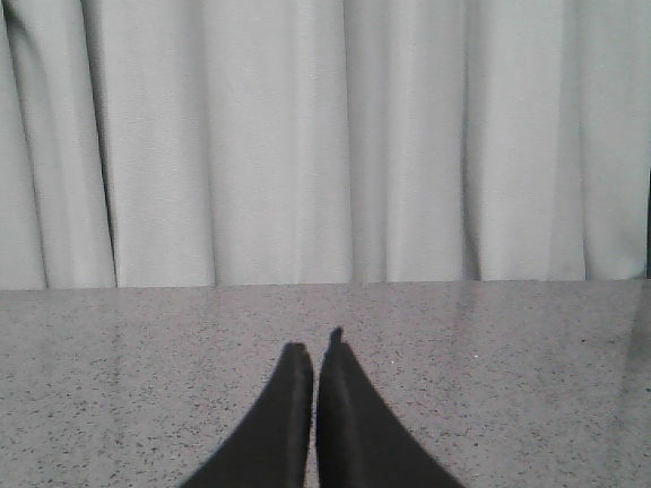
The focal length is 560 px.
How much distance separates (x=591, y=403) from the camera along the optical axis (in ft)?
1.309

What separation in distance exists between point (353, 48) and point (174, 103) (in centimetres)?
20.2

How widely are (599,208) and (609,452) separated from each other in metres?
0.431

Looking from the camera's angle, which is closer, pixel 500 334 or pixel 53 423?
pixel 53 423

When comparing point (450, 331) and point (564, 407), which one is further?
point (450, 331)

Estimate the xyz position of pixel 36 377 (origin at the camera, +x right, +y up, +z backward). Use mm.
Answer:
(-217, -100, -423)

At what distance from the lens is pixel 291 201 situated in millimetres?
616

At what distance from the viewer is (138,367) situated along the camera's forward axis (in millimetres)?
438

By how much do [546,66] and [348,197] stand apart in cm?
25.3

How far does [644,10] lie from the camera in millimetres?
636

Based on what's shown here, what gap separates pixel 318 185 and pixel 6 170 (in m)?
0.314

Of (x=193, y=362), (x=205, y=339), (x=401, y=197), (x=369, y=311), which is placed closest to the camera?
(x=193, y=362)

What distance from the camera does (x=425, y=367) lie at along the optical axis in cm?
44.6

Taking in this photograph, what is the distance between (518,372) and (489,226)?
0.252 meters

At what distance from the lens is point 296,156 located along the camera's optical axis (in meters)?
0.591

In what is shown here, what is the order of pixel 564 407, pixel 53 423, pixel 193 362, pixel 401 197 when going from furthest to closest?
pixel 401 197 → pixel 193 362 → pixel 564 407 → pixel 53 423

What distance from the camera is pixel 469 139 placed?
2.138ft

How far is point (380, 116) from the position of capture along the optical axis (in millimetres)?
620

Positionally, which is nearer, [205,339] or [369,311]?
[205,339]

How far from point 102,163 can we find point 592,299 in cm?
53.9

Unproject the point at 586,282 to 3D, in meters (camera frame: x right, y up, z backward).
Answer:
(0.304, -0.045, -0.662)

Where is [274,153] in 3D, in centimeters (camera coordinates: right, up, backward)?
(-5.7, 10.0, -60.8)

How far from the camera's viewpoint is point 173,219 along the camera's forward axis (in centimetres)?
59.4
